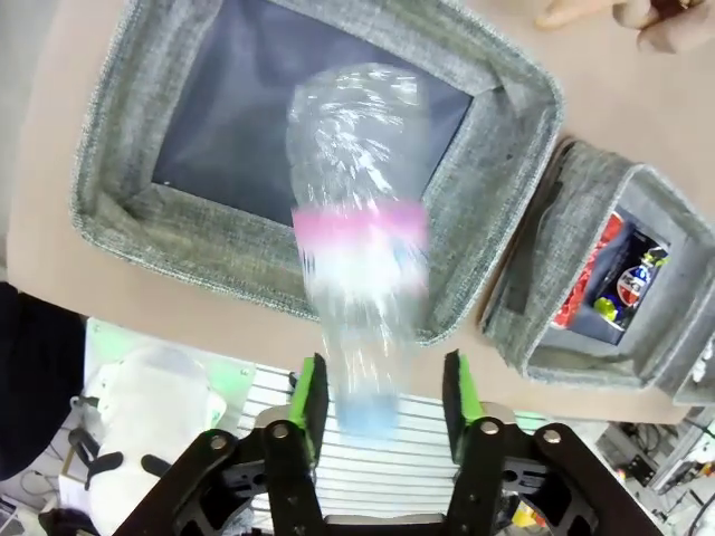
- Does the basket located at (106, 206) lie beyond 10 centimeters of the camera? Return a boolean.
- True
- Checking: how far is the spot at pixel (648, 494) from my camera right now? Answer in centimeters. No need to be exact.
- 139 centimeters
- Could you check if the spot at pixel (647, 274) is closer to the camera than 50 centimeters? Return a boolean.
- True
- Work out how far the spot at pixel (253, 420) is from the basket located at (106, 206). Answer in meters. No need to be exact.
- 0.41 meters
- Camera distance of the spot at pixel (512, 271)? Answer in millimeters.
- 365 millimeters
